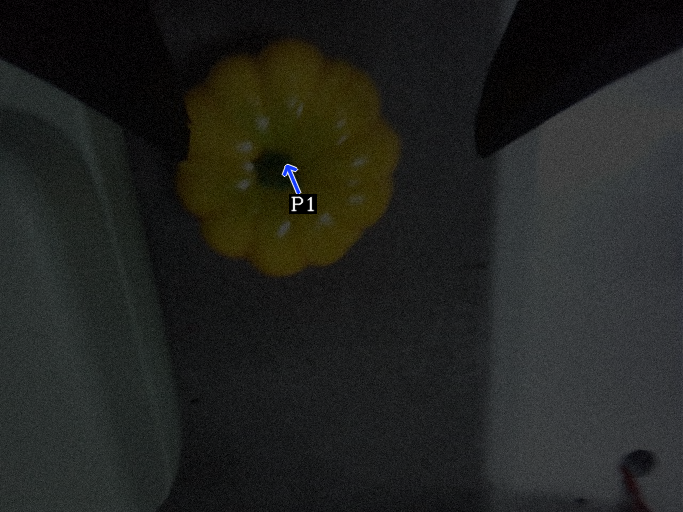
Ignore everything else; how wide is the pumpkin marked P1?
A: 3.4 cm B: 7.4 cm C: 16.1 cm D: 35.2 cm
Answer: B
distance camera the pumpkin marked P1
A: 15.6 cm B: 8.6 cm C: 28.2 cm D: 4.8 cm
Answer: A
